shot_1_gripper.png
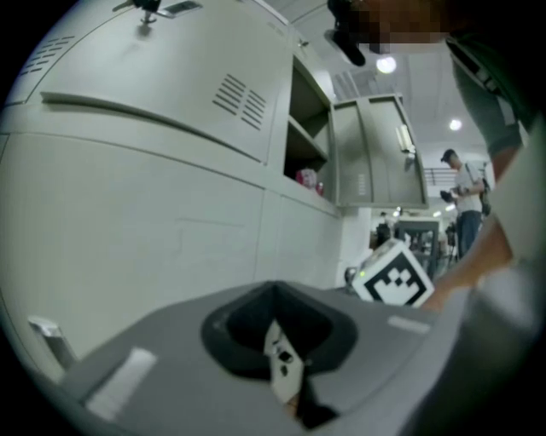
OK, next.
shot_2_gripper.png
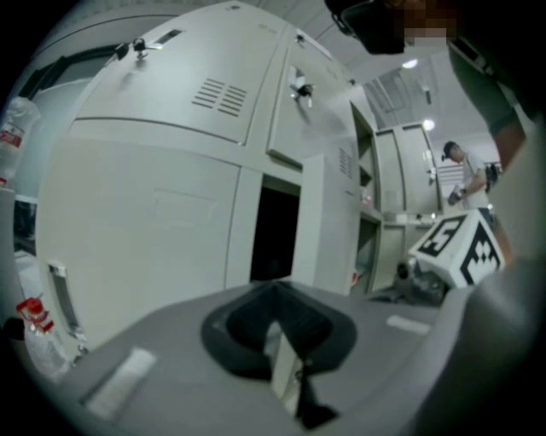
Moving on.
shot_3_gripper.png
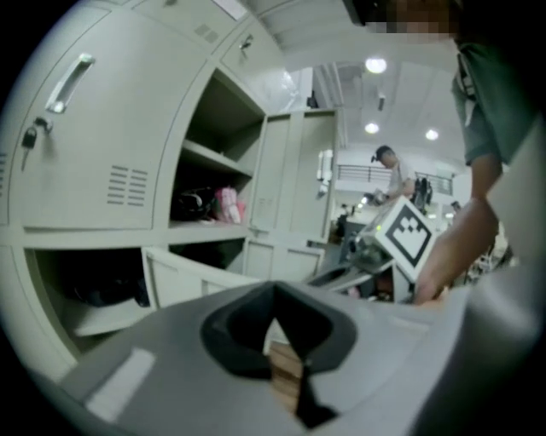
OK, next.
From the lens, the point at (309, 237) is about 36.6 cm away.
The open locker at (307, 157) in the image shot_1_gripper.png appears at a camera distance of 44.4 cm.
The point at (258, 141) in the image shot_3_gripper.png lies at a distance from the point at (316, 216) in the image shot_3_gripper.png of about 38.9 cm.
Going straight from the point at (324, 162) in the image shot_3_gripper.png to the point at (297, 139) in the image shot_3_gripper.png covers 12.5 cm.
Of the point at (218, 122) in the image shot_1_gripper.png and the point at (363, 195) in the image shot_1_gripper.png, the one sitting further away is the point at (363, 195) in the image shot_1_gripper.png.
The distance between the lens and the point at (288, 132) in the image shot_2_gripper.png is 19.9 cm.
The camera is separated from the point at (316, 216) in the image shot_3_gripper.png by 36.0 cm.
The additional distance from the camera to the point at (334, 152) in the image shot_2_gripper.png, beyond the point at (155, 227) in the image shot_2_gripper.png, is 17.0 cm.
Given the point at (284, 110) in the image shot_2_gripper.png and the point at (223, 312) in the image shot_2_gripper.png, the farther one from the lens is the point at (284, 110) in the image shot_2_gripper.png.
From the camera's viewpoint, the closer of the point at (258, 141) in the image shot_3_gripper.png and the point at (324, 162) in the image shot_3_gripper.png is the point at (324, 162) in the image shot_3_gripper.png.
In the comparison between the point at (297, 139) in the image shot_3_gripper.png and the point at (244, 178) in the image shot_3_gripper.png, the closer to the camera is the point at (297, 139) in the image shot_3_gripper.png.
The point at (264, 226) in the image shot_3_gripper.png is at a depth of 42.8 cm.
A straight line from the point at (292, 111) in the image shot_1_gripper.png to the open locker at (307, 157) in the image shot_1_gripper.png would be 24.3 cm long.
